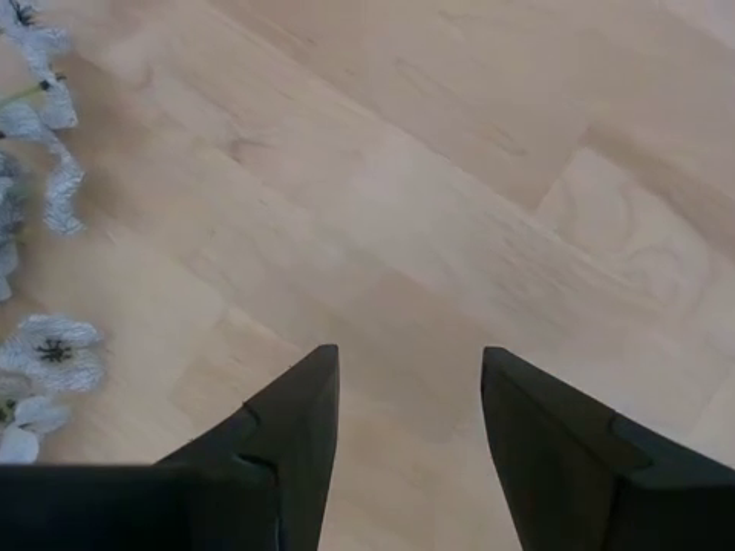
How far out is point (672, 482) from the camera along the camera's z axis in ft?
0.18

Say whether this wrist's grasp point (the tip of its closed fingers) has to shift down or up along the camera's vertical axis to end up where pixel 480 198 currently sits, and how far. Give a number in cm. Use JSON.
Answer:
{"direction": "up", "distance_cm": 4.9}

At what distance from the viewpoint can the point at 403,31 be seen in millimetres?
193

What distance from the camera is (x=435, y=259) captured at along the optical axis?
0.19m

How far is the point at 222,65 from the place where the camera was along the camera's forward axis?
0.645 feet

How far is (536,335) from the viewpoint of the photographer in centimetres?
18.6

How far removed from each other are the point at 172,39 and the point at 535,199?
0.16 metres

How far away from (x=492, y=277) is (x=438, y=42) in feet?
0.31

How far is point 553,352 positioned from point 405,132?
0.10 meters

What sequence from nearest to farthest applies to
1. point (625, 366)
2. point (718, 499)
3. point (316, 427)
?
point (718, 499), point (316, 427), point (625, 366)

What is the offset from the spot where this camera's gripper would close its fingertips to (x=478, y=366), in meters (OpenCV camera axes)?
(0.032, 0.016, 0.078)

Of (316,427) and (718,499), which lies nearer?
(718,499)

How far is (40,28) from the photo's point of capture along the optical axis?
194 mm

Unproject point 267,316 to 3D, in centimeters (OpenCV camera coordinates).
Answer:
(-3.9, 1.6, 19.3)

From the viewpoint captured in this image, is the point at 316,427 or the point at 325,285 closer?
the point at 316,427

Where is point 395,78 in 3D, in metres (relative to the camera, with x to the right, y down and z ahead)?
(0.011, -0.077, 0.192)

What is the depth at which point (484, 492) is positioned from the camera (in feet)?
0.61

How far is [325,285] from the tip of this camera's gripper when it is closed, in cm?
8.8

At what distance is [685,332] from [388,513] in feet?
0.43

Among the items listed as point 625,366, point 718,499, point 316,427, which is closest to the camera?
point 718,499

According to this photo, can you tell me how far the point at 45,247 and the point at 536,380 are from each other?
0.20 metres

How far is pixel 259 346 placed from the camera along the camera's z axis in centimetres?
19.3

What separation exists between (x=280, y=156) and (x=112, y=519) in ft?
0.57

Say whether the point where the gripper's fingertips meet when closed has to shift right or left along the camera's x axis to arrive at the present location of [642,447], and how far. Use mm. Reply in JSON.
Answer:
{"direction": "right", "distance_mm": 25}

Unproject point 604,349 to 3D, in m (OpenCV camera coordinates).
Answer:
(0.090, 0.028, 0.185)

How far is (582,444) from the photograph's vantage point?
0.212ft

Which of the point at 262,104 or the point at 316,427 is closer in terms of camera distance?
the point at 316,427
